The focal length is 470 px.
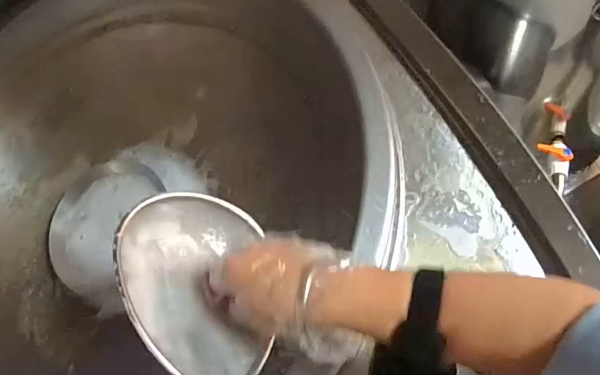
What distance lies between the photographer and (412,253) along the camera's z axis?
531 millimetres

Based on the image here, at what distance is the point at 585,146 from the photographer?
1.12 metres

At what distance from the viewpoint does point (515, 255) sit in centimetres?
51.0

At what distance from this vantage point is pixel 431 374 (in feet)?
1.10

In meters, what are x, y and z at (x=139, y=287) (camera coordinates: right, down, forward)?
(-0.137, 0.083, 0.378)

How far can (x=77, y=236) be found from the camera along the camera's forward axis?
0.77 metres

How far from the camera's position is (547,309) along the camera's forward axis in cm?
26.7

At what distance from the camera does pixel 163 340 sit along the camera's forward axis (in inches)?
14.28

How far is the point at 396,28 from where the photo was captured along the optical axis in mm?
640

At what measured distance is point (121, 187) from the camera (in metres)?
0.79

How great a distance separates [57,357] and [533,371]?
28.06 inches

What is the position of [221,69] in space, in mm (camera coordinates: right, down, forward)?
(-134, -204, 787)

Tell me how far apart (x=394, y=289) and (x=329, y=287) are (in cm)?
4.6

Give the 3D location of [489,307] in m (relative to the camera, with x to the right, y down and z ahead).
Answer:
(0.125, 0.077, 0.285)
